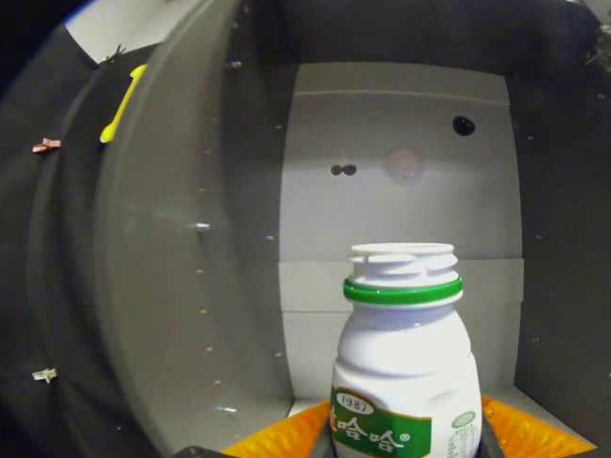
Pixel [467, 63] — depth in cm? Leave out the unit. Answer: 38.8
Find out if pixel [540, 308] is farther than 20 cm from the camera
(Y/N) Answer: Y
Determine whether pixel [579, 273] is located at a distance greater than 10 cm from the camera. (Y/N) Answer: Y
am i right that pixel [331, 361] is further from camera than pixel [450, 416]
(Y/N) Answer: Y
